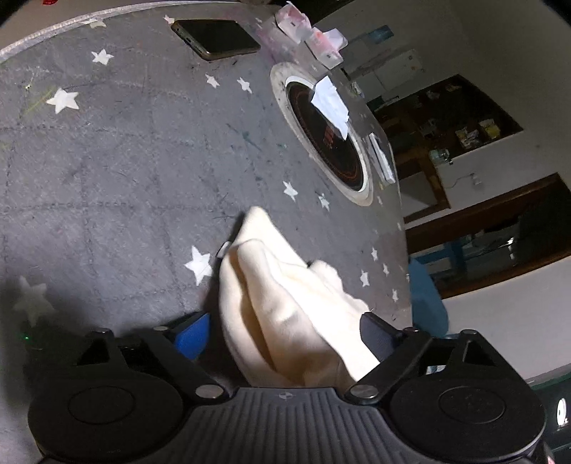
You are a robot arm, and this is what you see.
Q1. Estimate how far from the lens the spot at (468, 64) is.
A. 19 feet
B. 10 feet
A1. B

Q2. Checking: how far is the spot at (365, 83) from my camera right now?
A. 12 feet
B. 7 feet
A2. A

Q3. How much distance separates the camera from the spot at (419, 285)?
A. 4 feet
B. 19 feet
C. 2 feet
D. 9 feet
A3. A

Q4. Okay, the spot at (425, 217) versus the spot at (181, 173): which one's closer to the camera?
A. the spot at (181, 173)
B. the spot at (425, 217)
A4. A

Q5. Is the spot at (98, 307) located more distant from the camera compared to the spot at (181, 286)?
A. Yes
B. No
A5. B

Q6. How far apart are the spot at (365, 83) and the spot at (181, 286) in real space, point to point?
A. 15 feet
B. 26 feet
C. 45 feet
A6. A

